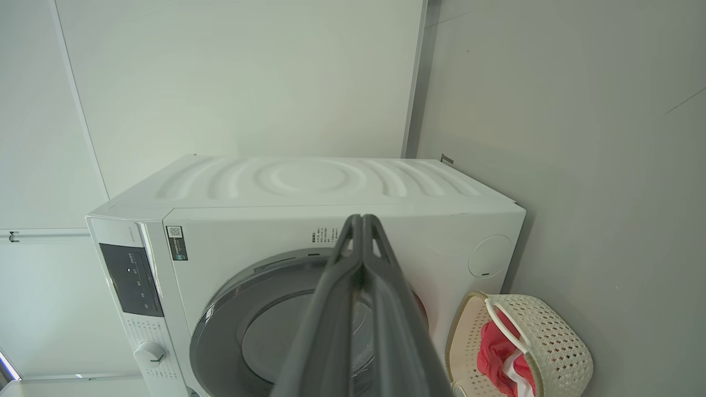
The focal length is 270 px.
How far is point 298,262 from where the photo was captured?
47.5 centimetres

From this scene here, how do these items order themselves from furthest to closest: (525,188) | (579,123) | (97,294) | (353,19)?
(97,294) > (353,19) > (525,188) > (579,123)

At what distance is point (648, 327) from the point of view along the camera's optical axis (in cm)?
35.2

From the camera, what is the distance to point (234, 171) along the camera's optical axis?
2.276 feet

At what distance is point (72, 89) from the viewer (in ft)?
2.766

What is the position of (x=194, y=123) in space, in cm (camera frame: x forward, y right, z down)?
(94.9, -56.8, -34.7)

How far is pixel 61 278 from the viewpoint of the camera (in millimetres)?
1048

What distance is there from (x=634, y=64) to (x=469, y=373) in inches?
25.90

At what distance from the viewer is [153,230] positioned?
467 mm

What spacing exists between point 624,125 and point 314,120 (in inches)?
33.83

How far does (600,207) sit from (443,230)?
254mm

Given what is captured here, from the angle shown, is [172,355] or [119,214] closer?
[119,214]

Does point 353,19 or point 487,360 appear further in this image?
point 353,19

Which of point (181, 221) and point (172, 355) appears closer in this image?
point (181, 221)

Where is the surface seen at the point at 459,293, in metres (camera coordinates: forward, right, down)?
(0.569, 0.225, 0.156)

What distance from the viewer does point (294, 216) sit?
1.547 feet

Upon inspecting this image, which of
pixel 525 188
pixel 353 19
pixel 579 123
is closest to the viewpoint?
pixel 579 123

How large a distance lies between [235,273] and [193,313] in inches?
5.56

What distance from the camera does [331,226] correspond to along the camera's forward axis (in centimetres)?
47.7

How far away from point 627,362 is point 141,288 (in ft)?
2.802

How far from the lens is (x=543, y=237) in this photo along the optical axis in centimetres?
54.6

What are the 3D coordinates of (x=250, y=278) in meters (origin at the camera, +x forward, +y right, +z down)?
(0.475, -0.182, 0.103)

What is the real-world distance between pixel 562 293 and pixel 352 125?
830 mm
